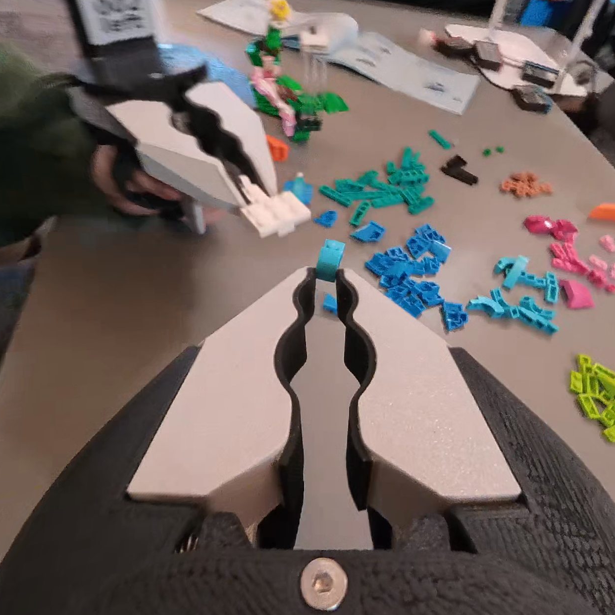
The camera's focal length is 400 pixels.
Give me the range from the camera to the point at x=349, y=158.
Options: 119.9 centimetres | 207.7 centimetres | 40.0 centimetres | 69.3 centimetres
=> 40.0 centimetres
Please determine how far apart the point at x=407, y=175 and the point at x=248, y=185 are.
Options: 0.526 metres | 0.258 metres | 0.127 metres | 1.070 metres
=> 0.258 metres
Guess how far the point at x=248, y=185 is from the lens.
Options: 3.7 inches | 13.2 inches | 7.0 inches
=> 7.0 inches
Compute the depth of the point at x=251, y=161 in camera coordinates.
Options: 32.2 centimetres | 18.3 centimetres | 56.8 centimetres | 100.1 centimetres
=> 18.3 centimetres
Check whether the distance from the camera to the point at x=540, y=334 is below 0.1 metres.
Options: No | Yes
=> No
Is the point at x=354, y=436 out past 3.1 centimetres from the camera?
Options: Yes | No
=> Yes
